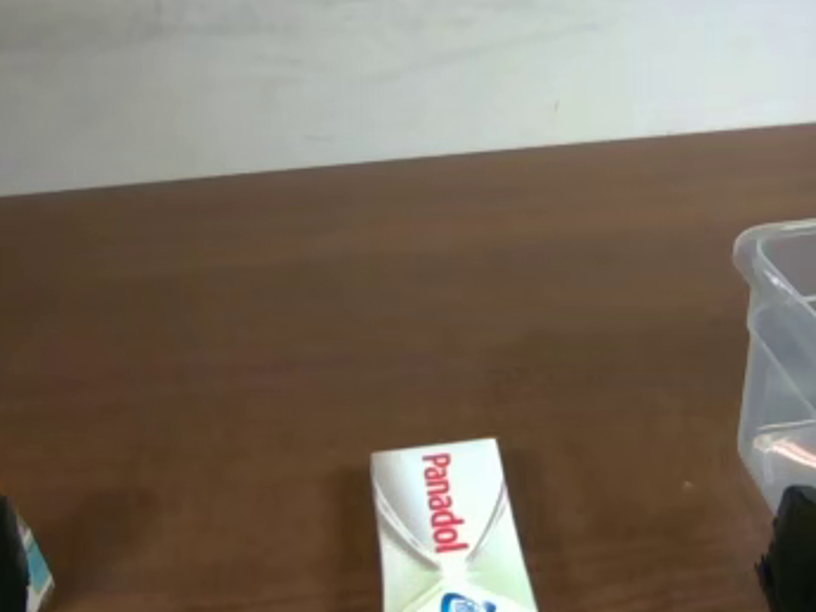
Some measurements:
1. How far do I shift left or right to line up with the box near 461,610?
The lateral move that lines the hand up with the box near 461,610 is 1.9 cm right.
2. How far in the gripper's pointing direction does the box near 461,610 lie beyond the fingertips?
The box near 461,610 lies ahead of the gripper tips, along the gripper axis, by 9.6 cm.
3. State the up/down offset of the box near 461,610 from the gripper's pointing line in the gripper's own frame.
Measured in the wrist cam image, the box near 461,610's vertical distance from the end effector's aim line is 13.0 cm down.
